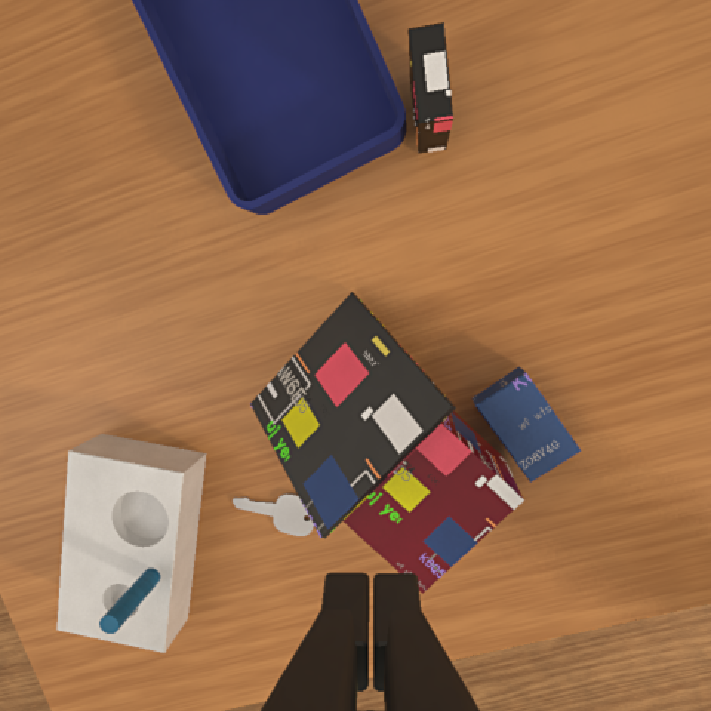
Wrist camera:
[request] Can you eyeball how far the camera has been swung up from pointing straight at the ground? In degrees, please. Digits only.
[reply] 11
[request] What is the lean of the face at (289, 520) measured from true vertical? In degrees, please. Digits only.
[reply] 90
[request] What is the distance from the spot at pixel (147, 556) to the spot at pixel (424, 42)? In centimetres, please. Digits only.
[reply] 30.2
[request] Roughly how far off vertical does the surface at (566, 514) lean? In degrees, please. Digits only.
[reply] 90
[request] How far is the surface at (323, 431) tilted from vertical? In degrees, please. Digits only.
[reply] 50
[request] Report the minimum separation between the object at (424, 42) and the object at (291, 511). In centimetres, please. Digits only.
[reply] 21.0
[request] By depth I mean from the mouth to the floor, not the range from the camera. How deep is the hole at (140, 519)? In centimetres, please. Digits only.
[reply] 0.9
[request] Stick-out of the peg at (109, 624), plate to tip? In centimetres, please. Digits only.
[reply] 4.2
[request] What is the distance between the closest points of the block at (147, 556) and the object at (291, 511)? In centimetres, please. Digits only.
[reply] 2.1
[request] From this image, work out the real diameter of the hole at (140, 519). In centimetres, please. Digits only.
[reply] 3.4
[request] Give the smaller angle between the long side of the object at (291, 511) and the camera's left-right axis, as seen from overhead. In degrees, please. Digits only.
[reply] 12
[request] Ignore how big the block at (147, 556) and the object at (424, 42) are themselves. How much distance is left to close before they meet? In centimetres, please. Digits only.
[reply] 21.6
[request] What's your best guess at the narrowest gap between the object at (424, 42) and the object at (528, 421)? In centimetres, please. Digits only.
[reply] 12.6
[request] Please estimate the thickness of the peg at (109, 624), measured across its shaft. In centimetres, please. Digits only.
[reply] 1.0
